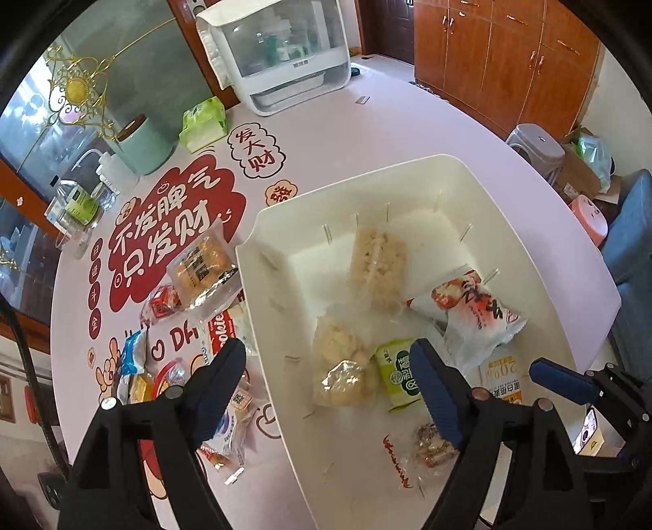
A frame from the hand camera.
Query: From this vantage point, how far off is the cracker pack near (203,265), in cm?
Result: 26.6 cm.
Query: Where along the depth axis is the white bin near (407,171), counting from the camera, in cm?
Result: 23.0 cm.
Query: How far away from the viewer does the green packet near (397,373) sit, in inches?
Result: 8.4 in.
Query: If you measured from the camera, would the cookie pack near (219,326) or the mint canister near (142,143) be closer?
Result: The cookie pack.
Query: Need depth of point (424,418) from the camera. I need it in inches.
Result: 7.9 in.
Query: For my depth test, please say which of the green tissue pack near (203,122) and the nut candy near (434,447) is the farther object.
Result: The green tissue pack.
